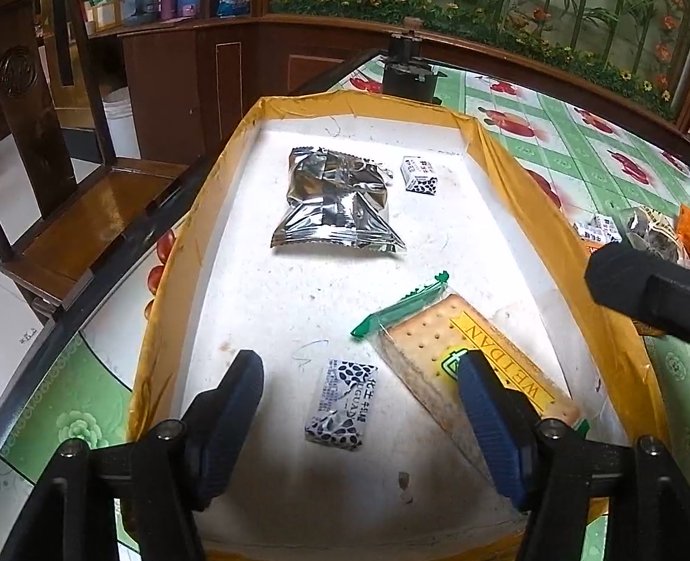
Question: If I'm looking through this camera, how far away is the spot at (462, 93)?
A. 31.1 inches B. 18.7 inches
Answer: B.

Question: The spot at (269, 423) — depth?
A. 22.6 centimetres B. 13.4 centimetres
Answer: B.

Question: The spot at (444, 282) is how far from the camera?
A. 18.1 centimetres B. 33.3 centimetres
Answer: A.

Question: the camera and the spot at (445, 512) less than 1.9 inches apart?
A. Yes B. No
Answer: B.

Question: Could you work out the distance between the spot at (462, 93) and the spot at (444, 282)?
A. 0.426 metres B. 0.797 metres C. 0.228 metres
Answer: A.

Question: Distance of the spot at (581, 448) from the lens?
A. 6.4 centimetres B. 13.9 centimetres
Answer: A.

